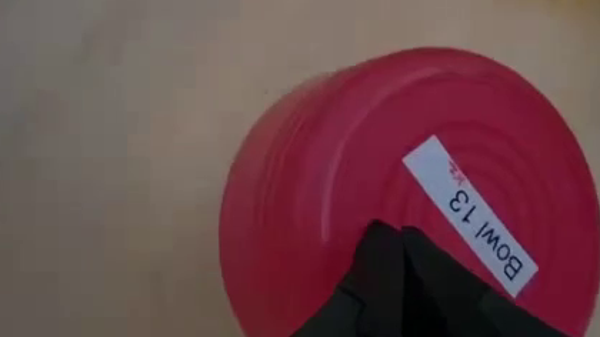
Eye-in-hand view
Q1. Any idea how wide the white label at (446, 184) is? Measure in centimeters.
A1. 1.0

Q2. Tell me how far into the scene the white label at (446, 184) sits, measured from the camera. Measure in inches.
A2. 4.4

